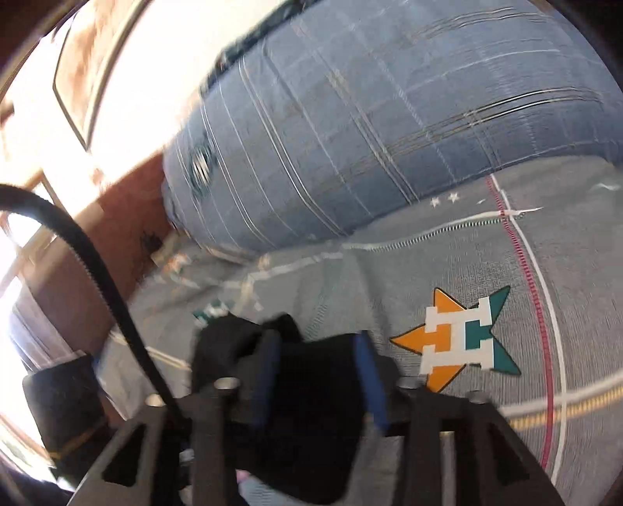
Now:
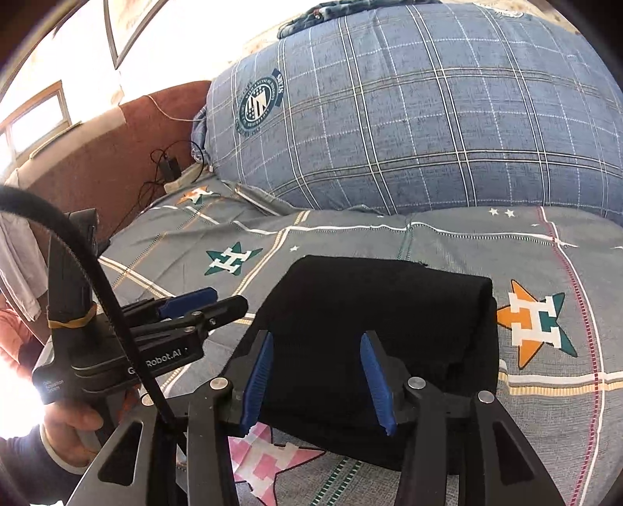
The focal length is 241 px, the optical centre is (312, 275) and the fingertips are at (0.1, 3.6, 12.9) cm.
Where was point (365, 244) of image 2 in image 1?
[304, 279]
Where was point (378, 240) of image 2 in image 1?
[314, 274]
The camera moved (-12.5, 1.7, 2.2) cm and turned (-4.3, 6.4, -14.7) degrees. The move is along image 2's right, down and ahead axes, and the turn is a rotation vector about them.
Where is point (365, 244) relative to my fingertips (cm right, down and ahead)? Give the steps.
Same point in image 1: (304, 279)
Lens distortion: small
With the camera's turn undone = (304, 279) rotated by (4.3, -6.4, 14.7) degrees = (279, 255)
Disparity in x = 279 − 365 = -86 px
Pixels from centre = 279 − 312 = -33 px
Depth = (focal length × move right − pixels from centre × move ahead) / disparity = (241 × (-12.5) − (-33) × 2.2) / (-86) = (-3012.5 − (-72.6)) / (-86) = -2939.9 / (-86) = 34.2 cm
Right of the camera ≈ 7.6 cm
Down from the camera ≈ -4.6 cm
Offset = (right, down, depth) − fingertips = (7.6, -4.6, 34.2) − (0.1, 3.6, 12.9) = (7.5, -8.2, 21.3) cm
Between the fingers? no
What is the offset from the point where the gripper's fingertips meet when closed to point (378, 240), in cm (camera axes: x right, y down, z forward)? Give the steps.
Same point in image 1: (314, 274)
Lens distortion: small
With the camera's turn undone = (314, 274) rotated by (4.3, -6.4, 14.7) degrees = (290, 253)
Disparity in x = 290 − 378 = -88 px
Pixels from centre = 290 − 312 = -22 px
Depth = (focal length × move right − pixels from centre × move ahead) / disparity = (241 × (-12.5) − (-22) × 2.2) / (-88) = (-3012.5 − (-48.4)) / (-88) = -2964.1 / (-88) = 33.7 cm
Right of the camera ≈ 9.4 cm
Down from the camera ≈ -5.1 cm
Offset = (right, down, depth) − fingertips = (9.4, -5.1, 33.7) − (0.1, 3.6, 12.9) = (9.3, -8.7, 20.8) cm
Between the fingers? no
